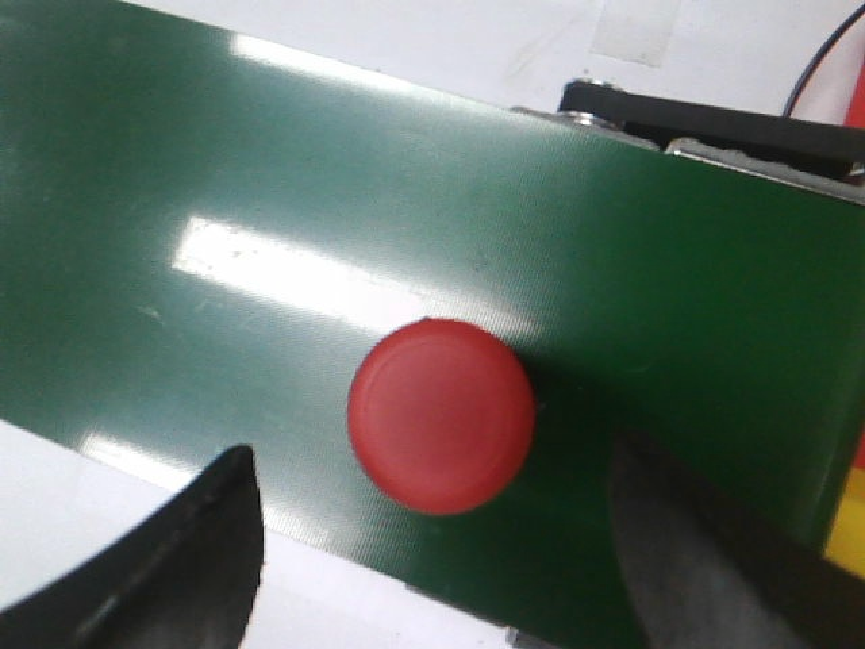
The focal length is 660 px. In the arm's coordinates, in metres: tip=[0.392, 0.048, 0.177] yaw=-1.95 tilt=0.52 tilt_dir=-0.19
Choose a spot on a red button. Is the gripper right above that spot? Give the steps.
Red button: at (439, 399)
Going straight down, the gripper lands at: (457, 476)
Gap right in the image ≈ -0.004 m
Gap up in the image ≈ 0.016 m
Image right, in the arm's axes = (cos(yaw), sin(yaw)) = (cos(-1.95), sin(-1.95)) = (-0.370, -0.929)
Image up, in the arm's axes = (-sin(yaw), cos(yaw)) = (0.929, -0.370)
Move = gap right × image right + gap up × image up = -0.004 × (-0.370, -0.929) + 0.016 × (0.929, -0.370) = (0.016, -0.002) m
New position = tip + move = (0.392, 0.048) + (0.016, -0.002) = (0.408, 0.046) m
Length of the move = √(0.016² + (-0.002)²) = 0.016 m
Lined up (within 0.02 m)? 0.016 < 0.02, so yes
